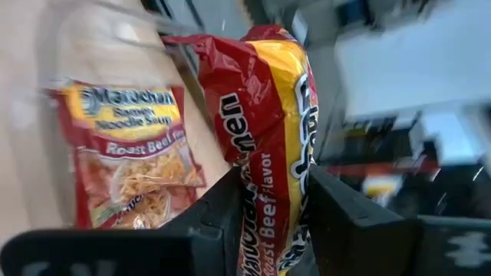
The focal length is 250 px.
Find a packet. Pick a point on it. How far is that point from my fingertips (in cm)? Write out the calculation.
Where the fingertips would meet: at (269, 181), depth ≈ 10.9 cm
Packet: at (139, 173), depth ≈ 20.8 cm
Ahead = object depth - fingertip depth = 20.8 - 10.9 = 9.9 cm
Right of the fingertips ≈ -9.9 cm
Down from the fingertips ≈ 1.0 cm
Total distance = √(ahead² + right² + down²) = √(9.9² + (-9.9)² + 1.0²) = 14.0 cm
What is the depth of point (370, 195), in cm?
186.7
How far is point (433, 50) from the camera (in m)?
3.181
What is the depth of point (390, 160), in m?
1.959
